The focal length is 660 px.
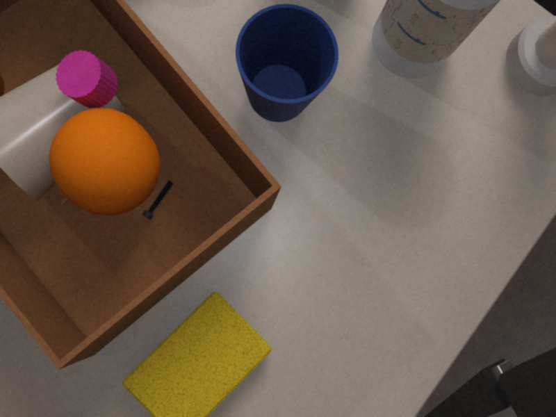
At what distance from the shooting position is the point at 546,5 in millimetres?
1049

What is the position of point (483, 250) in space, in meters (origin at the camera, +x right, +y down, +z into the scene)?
(0.189, 0.039, 0.607)

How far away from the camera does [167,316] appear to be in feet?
1.90

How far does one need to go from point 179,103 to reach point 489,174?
29.4 centimetres

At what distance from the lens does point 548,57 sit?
1.920 ft

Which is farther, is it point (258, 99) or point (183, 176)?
point (183, 176)

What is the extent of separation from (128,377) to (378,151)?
29.7 cm

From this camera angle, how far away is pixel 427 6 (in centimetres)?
49.3

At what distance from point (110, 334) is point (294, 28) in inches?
11.35

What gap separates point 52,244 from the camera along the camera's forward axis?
57.7cm

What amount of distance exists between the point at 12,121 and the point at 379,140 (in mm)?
317

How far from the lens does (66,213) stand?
22.90 inches

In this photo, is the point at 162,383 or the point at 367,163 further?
the point at 367,163

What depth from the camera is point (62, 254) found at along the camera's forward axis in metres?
0.58

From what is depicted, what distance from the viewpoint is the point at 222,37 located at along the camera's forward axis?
0.62 m

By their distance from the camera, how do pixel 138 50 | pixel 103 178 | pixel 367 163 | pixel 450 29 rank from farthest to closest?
pixel 367 163, pixel 138 50, pixel 450 29, pixel 103 178

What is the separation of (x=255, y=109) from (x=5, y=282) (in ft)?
0.84

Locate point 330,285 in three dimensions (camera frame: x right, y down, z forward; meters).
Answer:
(0.047, 0.069, 0.592)

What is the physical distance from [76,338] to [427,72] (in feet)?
1.28

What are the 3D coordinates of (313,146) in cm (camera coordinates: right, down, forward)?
(3.2, -5.7, 60.9)

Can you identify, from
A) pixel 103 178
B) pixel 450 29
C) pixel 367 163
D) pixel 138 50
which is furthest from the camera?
pixel 367 163

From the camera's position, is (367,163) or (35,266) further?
(367,163)

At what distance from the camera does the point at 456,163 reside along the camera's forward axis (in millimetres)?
617
